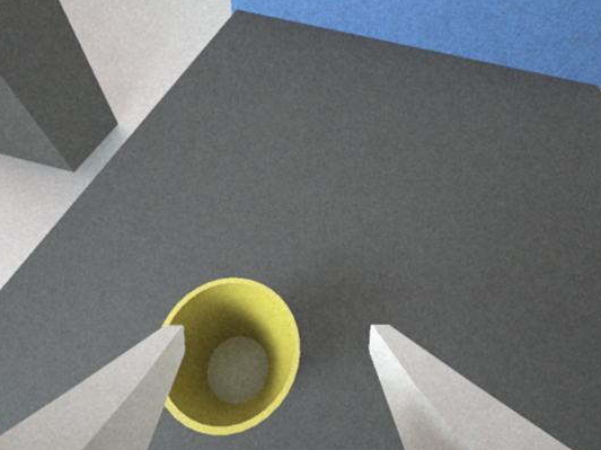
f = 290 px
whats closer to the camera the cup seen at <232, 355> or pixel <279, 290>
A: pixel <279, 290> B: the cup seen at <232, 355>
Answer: B
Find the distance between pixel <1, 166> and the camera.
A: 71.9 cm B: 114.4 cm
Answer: B
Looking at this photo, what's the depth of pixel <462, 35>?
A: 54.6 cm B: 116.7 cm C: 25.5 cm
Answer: A
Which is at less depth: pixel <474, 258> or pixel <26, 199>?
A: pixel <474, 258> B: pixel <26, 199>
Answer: A
